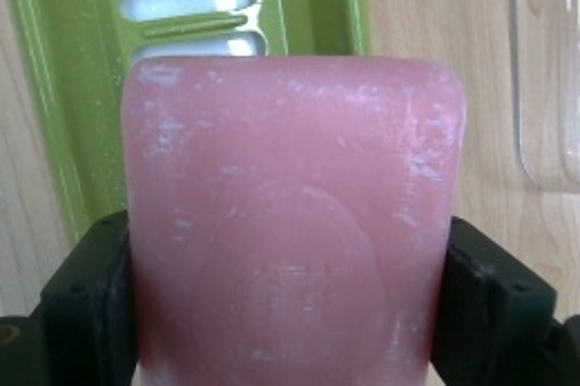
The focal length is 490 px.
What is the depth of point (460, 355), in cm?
7.7
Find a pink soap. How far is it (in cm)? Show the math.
Location: (291, 264)
Endpoints: (134, 268), (442, 268)
Size in pixels = 442 − 134 = 308 px
Physical size ≈ 4.8 cm
Depth = focal length × physical size / size in pixels = 490 × 4.8 / 308 = 7.6 cm
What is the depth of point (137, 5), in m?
0.149
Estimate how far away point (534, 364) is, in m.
0.071
